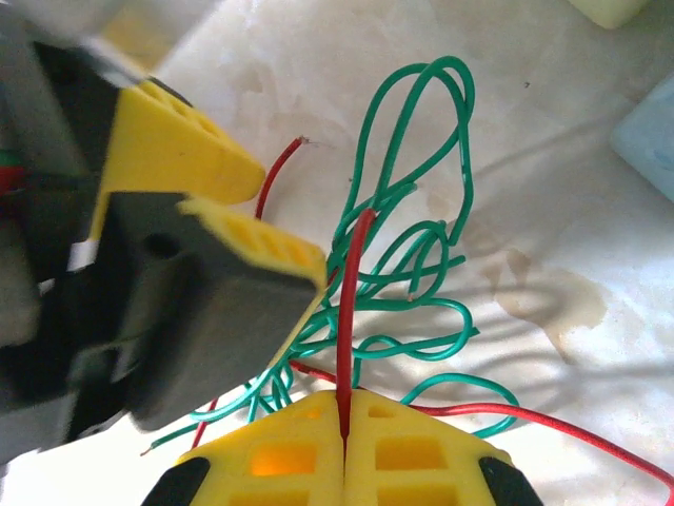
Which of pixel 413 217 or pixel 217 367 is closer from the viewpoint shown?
pixel 217 367

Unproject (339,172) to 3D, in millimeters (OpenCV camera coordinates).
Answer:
(1, -35, 171)

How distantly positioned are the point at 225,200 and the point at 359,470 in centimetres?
11.9

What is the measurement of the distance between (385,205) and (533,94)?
0.221 ft

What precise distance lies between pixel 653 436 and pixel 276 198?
0.166 metres

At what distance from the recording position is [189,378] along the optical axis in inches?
3.71

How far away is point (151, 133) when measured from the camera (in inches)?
4.72

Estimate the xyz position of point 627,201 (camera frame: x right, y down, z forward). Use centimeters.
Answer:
(10.2, -2.0, 14.4)

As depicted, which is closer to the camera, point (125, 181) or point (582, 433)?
point (125, 181)

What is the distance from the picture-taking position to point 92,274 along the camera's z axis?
82 millimetres

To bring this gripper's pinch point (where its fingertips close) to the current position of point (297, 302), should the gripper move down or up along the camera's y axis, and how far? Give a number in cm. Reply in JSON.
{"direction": "up", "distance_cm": 2.5}

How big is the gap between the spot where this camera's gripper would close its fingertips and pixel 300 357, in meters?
0.085

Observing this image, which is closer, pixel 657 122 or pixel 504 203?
pixel 657 122

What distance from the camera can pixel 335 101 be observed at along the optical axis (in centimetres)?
17.1

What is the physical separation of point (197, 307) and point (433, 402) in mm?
115

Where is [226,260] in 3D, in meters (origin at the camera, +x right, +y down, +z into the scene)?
(-0.021, 0.001, 0.080)

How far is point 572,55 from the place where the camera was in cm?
14.8

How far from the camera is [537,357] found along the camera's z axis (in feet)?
0.500

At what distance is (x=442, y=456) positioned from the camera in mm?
65

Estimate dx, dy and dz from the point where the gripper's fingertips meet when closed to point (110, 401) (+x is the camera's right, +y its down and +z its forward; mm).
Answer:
(-56, 0, 6)

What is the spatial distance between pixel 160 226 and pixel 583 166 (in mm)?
143

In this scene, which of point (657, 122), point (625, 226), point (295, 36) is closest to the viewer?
point (657, 122)

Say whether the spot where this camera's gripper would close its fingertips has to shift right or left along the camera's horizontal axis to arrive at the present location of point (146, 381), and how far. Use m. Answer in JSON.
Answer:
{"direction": "left", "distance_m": 0.045}

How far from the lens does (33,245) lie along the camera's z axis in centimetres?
7.1

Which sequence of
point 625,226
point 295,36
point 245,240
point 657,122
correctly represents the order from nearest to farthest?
1. point 245,240
2. point 657,122
3. point 625,226
4. point 295,36

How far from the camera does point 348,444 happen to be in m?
0.068

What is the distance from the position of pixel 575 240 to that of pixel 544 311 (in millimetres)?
28
